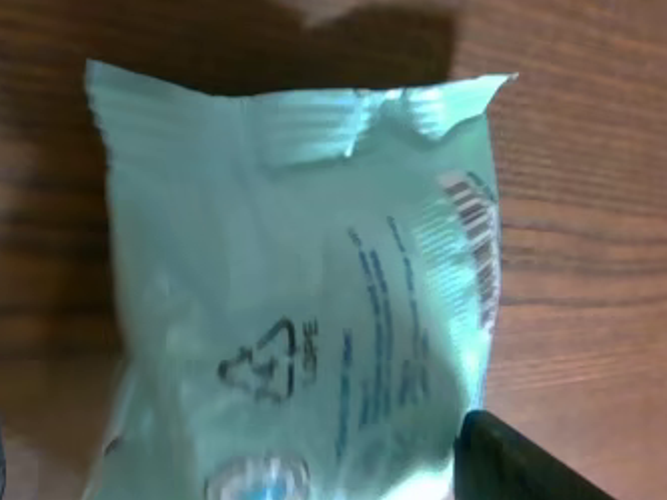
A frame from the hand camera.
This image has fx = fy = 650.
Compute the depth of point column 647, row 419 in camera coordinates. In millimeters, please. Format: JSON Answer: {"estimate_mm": 267}
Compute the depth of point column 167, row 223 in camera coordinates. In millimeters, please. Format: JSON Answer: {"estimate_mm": 89}
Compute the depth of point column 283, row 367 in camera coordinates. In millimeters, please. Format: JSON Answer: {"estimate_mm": 88}
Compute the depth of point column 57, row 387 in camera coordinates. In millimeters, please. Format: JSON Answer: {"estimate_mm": 109}
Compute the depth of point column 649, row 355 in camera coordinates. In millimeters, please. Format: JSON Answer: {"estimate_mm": 239}
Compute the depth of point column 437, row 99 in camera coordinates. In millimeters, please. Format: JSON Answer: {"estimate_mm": 117}
